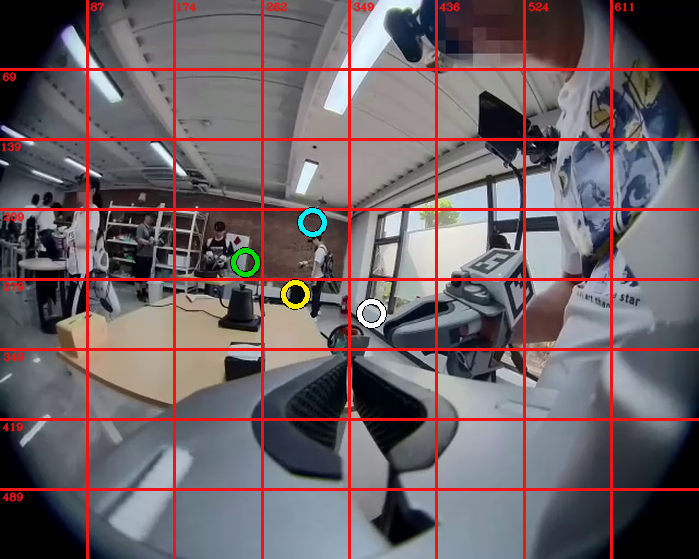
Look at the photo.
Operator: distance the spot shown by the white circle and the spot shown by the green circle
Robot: ~2.94 meters
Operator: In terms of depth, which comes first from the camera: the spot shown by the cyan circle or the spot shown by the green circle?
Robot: the spot shown by the green circle
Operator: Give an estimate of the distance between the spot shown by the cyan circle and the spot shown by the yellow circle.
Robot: ~2.00 meters
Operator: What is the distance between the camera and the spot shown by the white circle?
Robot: ~3.22 meters
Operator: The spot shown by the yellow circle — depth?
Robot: ~4.00 meters
